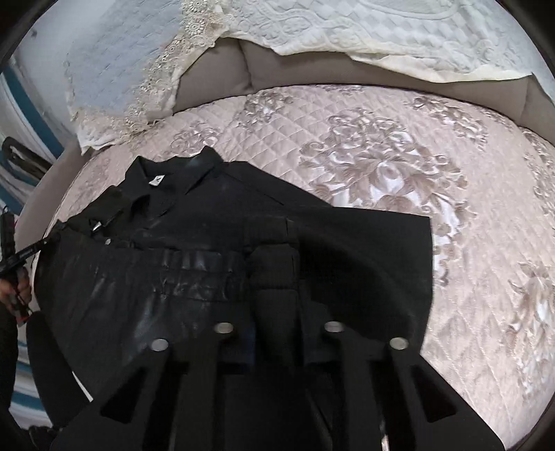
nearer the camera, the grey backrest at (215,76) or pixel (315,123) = pixel (315,123)
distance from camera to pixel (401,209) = 17.6 cm
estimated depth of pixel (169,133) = 37.5 cm
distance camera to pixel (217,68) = 34.0 cm
